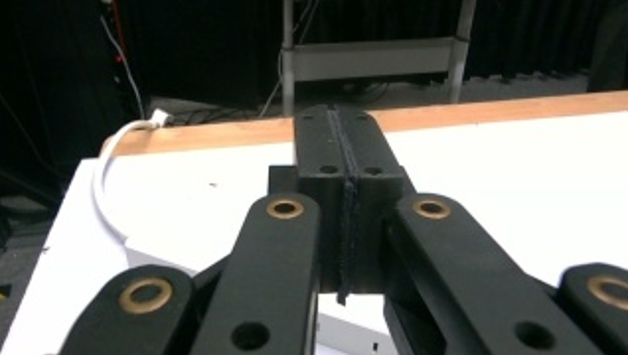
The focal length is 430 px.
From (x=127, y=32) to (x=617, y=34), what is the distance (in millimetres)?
1832

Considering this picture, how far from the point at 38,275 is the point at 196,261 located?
105 mm

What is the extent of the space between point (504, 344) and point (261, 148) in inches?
14.48

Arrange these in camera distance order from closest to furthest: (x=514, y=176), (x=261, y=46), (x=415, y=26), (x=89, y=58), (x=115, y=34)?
(x=514, y=176) → (x=89, y=58) → (x=115, y=34) → (x=261, y=46) → (x=415, y=26)

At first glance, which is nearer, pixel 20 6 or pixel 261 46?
pixel 20 6

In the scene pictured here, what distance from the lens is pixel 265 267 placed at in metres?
0.06

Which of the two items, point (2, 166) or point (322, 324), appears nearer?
point (322, 324)

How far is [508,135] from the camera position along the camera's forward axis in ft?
1.46

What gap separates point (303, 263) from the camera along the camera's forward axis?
64 mm

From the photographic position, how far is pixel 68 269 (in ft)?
0.86

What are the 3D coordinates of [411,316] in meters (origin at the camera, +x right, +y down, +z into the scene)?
(0.018, 0.025, 0.080)

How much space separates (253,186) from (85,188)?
13.5 centimetres

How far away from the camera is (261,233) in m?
0.07

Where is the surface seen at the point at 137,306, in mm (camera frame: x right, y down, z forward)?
(-24, 17, 56)

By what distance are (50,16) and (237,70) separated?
0.77m

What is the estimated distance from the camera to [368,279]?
92 millimetres

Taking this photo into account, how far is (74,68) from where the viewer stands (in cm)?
131.9

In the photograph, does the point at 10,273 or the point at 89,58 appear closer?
the point at 10,273

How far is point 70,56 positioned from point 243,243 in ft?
4.92

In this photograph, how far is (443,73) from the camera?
202.0 cm

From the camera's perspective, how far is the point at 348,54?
1.84 metres

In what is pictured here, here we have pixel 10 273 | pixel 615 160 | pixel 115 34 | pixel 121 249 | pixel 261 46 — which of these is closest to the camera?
pixel 121 249

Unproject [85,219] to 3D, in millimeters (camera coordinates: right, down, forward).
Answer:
(-165, 31, 303)
